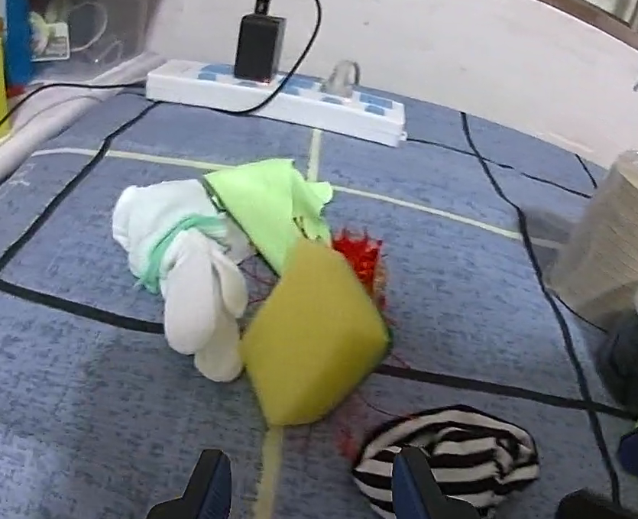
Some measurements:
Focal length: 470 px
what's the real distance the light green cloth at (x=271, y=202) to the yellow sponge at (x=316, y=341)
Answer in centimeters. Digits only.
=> 13.6
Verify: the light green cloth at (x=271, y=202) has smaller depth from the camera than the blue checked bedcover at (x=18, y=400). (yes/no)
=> no
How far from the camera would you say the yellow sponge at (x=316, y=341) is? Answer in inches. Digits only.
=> 6.3
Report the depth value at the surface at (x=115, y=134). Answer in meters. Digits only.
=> 0.356
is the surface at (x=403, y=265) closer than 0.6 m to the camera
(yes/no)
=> yes
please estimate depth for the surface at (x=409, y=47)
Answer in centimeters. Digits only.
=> 60.1
